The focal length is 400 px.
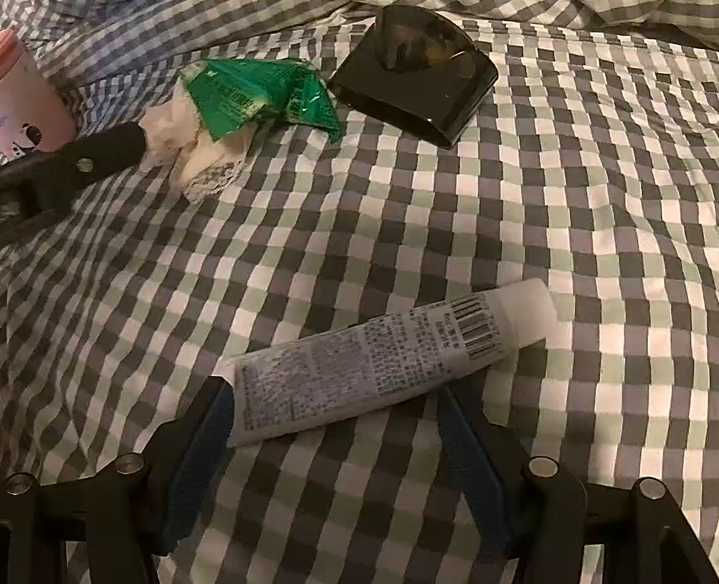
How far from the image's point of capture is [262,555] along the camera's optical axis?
0.344ft

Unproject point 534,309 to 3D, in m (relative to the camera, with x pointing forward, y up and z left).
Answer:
(0.123, -0.006, -0.057)

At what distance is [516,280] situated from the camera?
5.25 inches

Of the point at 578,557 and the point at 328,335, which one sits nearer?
the point at 578,557

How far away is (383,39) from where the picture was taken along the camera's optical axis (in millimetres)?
158

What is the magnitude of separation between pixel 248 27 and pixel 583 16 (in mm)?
245

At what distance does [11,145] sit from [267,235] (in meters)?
0.30

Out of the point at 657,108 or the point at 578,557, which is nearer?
the point at 578,557

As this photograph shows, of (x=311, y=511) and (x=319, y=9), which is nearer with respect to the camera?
(x=311, y=511)

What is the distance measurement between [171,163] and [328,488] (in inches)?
7.28

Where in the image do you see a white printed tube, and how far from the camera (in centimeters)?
[383, 359], 12.2 centimeters

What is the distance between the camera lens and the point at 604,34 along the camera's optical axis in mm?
179

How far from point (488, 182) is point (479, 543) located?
13.2 cm

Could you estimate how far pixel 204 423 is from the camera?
0.09 meters

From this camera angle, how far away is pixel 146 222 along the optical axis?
0.614 feet

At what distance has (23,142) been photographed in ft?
0.82

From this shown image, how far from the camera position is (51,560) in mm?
44

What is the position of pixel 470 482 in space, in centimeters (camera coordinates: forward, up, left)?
(8.2, -4.3, -2.6)
